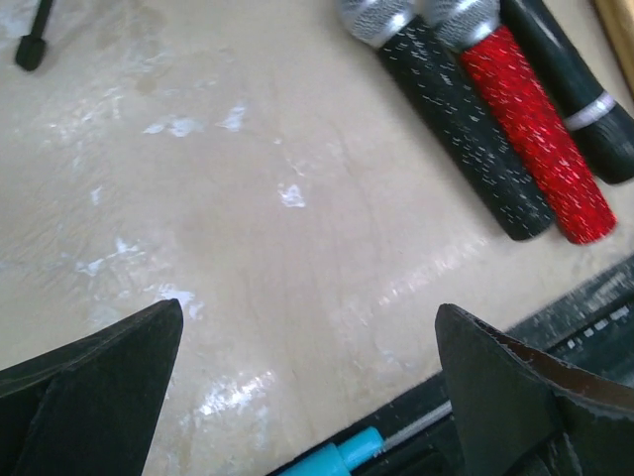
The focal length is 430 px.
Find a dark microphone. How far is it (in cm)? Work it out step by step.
Location: (383, 22)
Endpoints: (428, 126), (474, 90)
Size in the image = sqrt((474 - 428)**2 + (126 - 90)**2) = 58 px
Real size ~ 4.0 cm
Distance from the camera = focal length * real size / size in the image = 430 * 4.0 / 58 = 29.7 cm
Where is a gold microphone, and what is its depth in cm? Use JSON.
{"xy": [631, 20], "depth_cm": 33.9}
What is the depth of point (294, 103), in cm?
31.2
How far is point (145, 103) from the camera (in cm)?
28.9
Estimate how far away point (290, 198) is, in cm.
31.6
